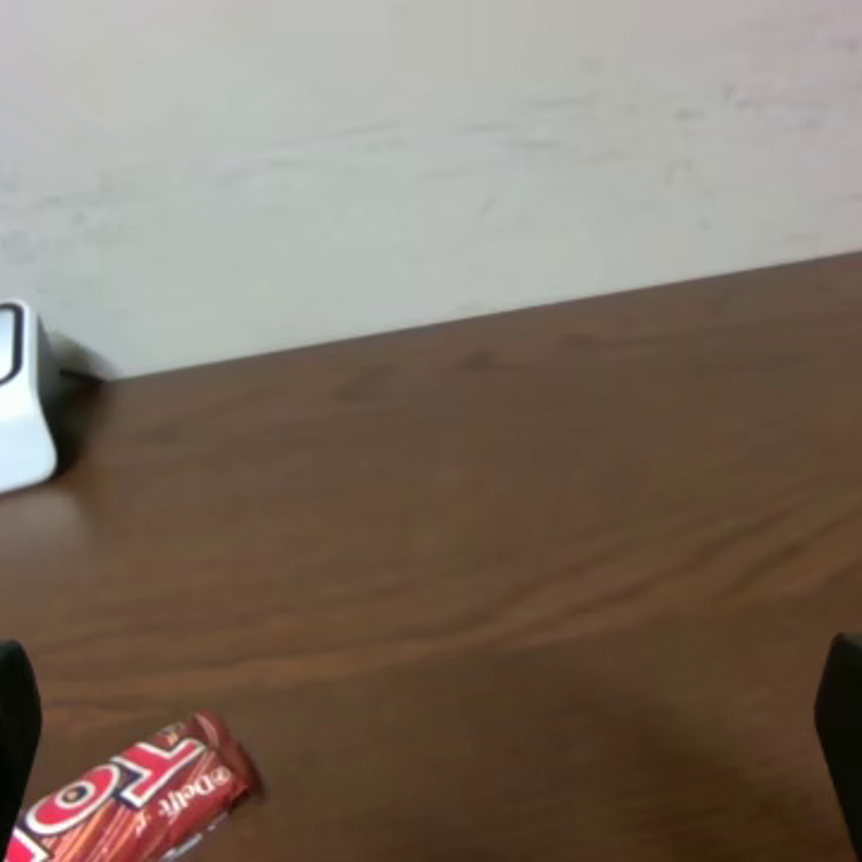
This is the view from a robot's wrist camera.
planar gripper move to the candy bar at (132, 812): Left 9.2 centimeters and down 14.6 centimeters.
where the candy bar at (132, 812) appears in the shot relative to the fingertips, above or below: Below.
